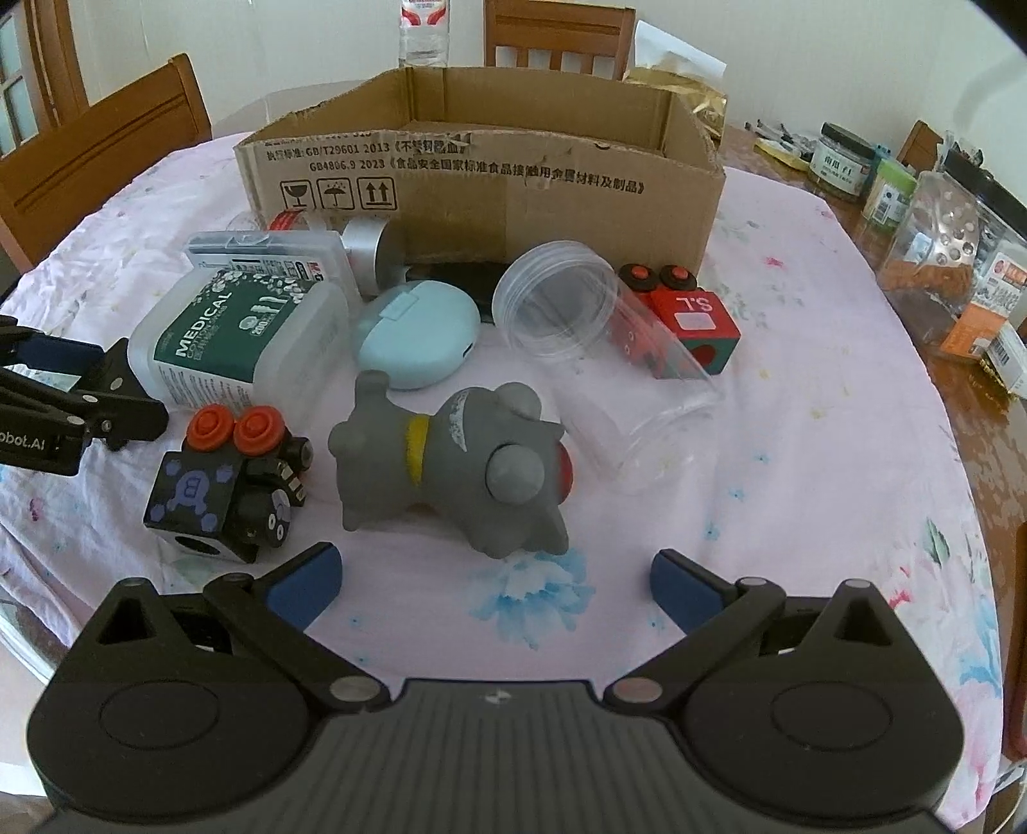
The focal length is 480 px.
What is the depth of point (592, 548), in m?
0.15
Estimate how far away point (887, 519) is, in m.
0.16
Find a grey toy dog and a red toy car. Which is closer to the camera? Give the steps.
Grey toy dog: pixel (448, 462), depth ≈ 13.0 cm
Red toy car: pixel (687, 315), depth ≈ 18.6 cm
Depths: 13.0 < 18.6
Closer: grey toy dog
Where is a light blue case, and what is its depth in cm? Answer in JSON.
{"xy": [418, 339], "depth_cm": 18.4}
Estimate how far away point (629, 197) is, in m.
0.19
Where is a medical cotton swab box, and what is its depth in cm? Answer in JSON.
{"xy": [237, 334], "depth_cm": 15.4}
